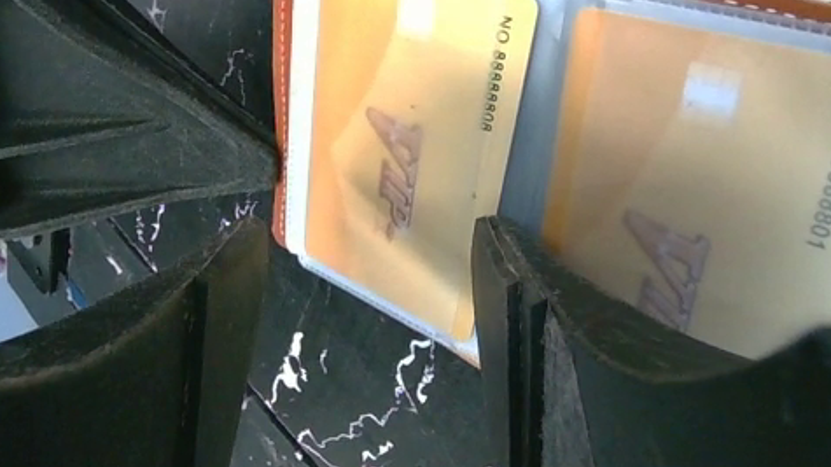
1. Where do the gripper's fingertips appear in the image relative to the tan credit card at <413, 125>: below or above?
below
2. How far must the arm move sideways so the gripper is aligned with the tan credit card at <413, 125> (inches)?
0.4 inches to the right
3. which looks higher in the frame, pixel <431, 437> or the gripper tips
the gripper tips
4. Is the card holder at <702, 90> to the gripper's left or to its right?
right
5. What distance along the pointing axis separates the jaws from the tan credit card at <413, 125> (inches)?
0.8 inches
